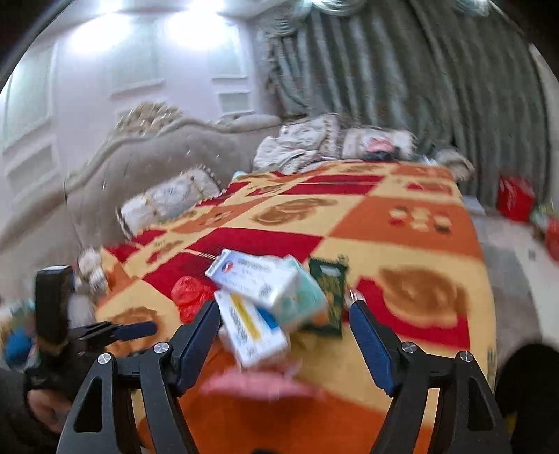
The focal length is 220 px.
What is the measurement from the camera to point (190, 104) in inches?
56.26

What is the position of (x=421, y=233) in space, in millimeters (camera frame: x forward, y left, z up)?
(343, -263, 27)

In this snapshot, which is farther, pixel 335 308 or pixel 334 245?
pixel 334 245

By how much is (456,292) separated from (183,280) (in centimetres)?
36.1

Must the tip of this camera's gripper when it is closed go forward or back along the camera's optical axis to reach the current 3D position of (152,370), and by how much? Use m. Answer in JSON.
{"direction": "back", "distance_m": 0.067}

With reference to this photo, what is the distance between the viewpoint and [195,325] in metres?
0.10

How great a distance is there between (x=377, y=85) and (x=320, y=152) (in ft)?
2.85

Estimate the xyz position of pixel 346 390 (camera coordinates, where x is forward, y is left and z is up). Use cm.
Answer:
(15.7, -5.9, -12.8)

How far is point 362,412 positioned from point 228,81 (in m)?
2.45

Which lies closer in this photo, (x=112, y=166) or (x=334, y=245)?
(x=334, y=245)

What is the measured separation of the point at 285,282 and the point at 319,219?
1.048ft

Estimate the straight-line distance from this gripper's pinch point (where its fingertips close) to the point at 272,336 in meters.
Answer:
0.05

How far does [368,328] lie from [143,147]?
153.4cm

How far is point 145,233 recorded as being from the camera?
2.776 feet

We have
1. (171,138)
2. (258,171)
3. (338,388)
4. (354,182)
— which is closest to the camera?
(338,388)

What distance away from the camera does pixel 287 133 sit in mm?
2018

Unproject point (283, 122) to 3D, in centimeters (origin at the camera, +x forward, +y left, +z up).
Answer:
(218.9, -2.5, 146.1)

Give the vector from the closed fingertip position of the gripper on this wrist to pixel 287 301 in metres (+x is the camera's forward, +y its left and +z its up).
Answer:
(0.064, -0.005, -0.013)

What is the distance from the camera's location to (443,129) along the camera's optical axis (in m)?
1.22

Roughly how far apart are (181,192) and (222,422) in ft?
3.86

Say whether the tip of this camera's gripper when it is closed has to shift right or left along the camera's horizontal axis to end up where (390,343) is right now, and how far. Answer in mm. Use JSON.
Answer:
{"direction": "right", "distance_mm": 47}

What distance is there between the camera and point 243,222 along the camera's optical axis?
0.57m

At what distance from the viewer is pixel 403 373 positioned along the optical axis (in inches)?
2.54

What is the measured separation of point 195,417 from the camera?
0.492ft

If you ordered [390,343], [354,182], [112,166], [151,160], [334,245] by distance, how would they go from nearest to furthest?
[390,343] < [334,245] < [354,182] < [112,166] < [151,160]

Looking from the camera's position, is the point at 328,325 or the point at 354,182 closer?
the point at 328,325

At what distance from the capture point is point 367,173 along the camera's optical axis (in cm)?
80.4
